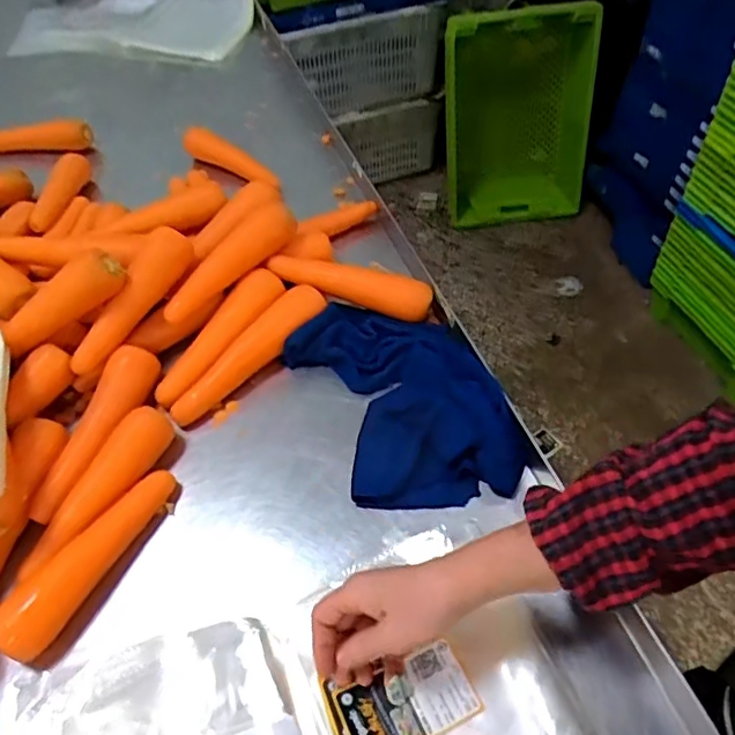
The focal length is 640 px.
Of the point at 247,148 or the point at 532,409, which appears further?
the point at 532,409

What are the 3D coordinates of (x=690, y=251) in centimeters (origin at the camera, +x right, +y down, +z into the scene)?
(98.9, -35.6, 197.4)

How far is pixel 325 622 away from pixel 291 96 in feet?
2.933

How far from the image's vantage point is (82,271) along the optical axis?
2.120 feet

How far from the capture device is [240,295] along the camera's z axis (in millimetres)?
730

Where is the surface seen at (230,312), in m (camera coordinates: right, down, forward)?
(-0.152, -0.061, 0.717)

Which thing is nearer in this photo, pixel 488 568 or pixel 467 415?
pixel 488 568

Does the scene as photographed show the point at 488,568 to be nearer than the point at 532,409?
Yes

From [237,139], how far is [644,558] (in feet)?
2.872

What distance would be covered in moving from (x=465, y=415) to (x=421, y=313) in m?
0.164

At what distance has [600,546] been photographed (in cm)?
40.2

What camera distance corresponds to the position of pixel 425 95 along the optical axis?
8.805 feet

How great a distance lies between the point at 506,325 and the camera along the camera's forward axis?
2081mm

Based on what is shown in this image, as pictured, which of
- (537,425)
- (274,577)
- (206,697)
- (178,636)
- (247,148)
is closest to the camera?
(206,697)

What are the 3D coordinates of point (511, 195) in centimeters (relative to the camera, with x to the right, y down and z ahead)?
(61.7, -73.6, 276.4)

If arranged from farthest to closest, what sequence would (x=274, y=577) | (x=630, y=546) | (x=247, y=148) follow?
(x=247, y=148)
(x=274, y=577)
(x=630, y=546)

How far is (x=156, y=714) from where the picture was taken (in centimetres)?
46.8

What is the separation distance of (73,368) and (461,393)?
396 millimetres

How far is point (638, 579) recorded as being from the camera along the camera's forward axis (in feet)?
1.306

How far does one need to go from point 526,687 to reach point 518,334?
163.7cm

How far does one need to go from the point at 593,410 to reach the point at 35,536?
1.537 metres

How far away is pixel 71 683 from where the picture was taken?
51.3 centimetres

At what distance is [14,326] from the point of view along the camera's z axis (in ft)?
2.155
